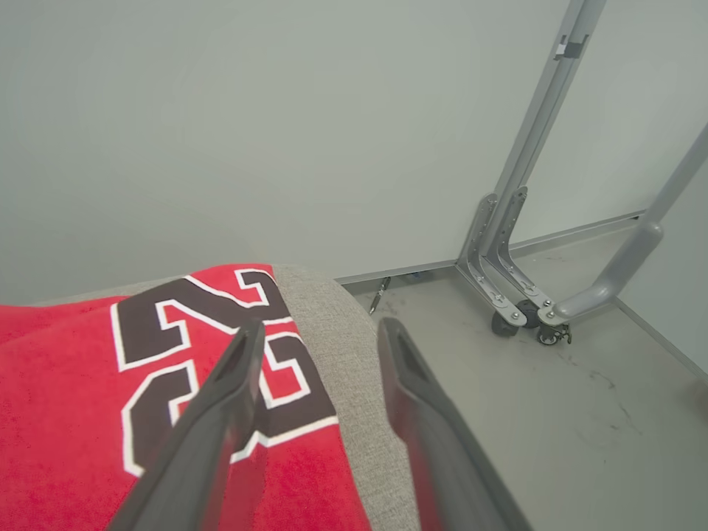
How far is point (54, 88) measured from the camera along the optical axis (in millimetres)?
342

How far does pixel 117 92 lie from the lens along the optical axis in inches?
14.49

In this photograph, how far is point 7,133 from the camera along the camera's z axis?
34.6 cm

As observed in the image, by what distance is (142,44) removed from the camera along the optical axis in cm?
35.8
